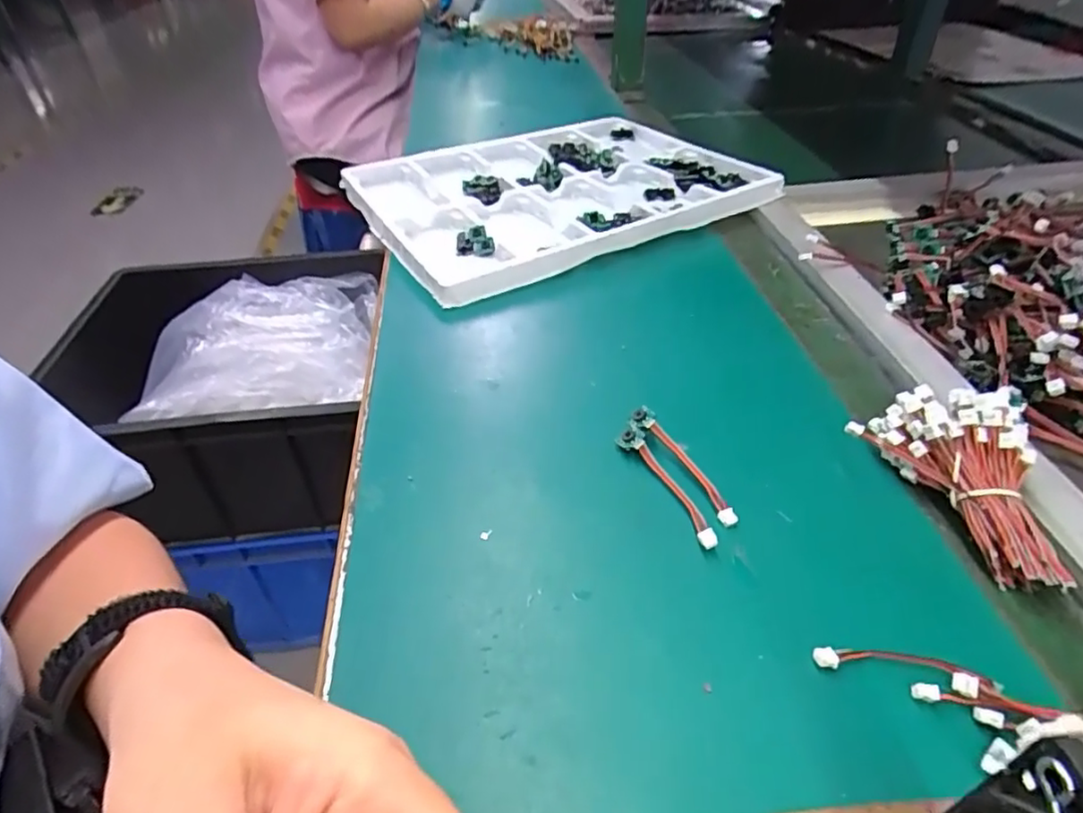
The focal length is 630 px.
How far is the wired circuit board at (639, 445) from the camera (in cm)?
34.4
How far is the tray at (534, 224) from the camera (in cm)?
63.5
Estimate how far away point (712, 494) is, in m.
0.346
